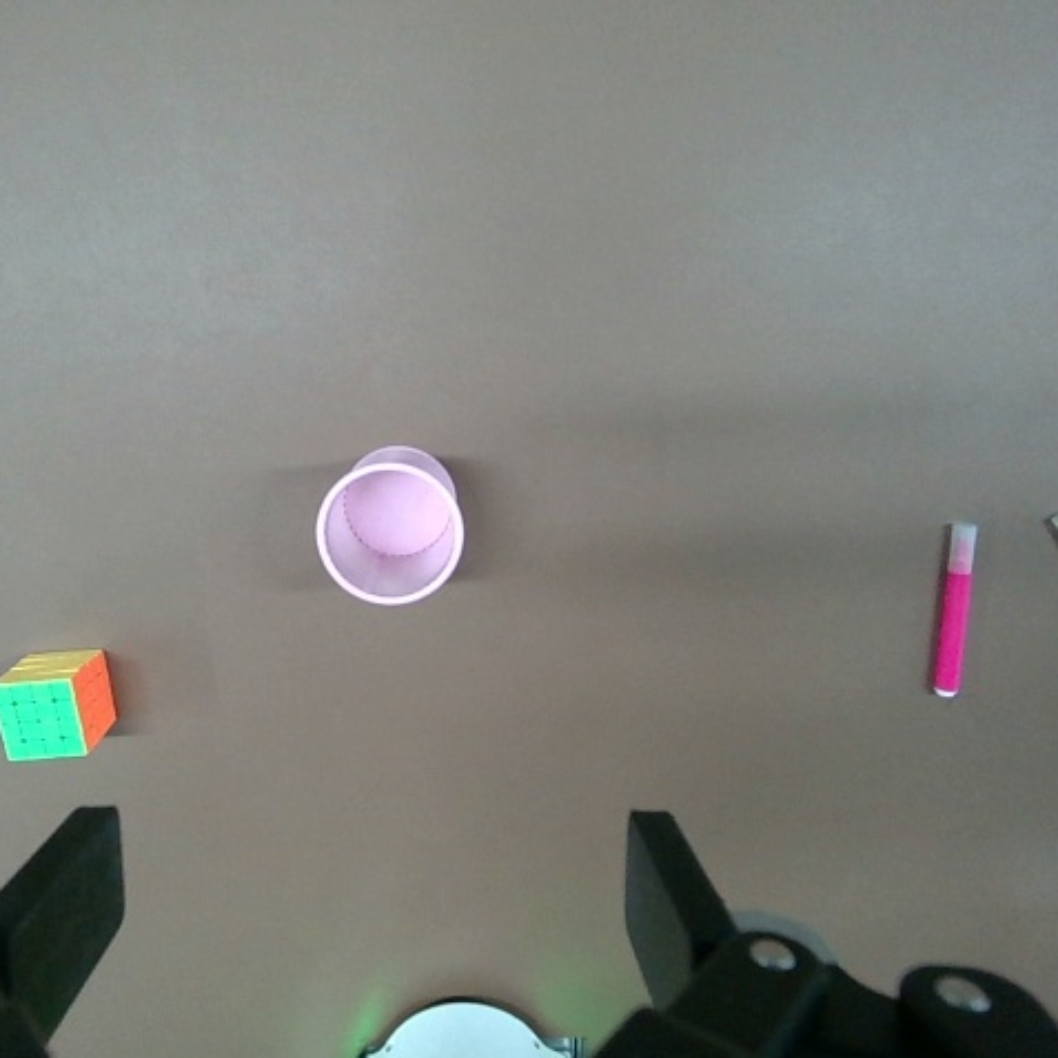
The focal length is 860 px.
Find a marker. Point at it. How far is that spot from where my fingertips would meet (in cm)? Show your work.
Where the fingertips would meet: at (374, 866), depth ~ 16.4 cm
Marker: at (961, 533), depth ~ 62.2 cm
Ahead = object depth - fingertip depth = 62.2 - 16.4 = 45.8 cm
Right of the fingertips ~ 39.9 cm
Down from the fingertips ~ -6.8 cm
Distance = sqrt(ahead**2 + right**2 + down**2) = sqrt(45.8**2 + 39.9**2 + (-6.8)**2) = 61.1 cm
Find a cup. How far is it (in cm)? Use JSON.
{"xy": [389, 520], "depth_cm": 62.3}
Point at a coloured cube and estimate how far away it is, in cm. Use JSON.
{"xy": [54, 704], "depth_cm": 60.4}
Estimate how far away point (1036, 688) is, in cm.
65.6
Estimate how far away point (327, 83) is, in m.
0.56
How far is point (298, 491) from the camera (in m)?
0.63
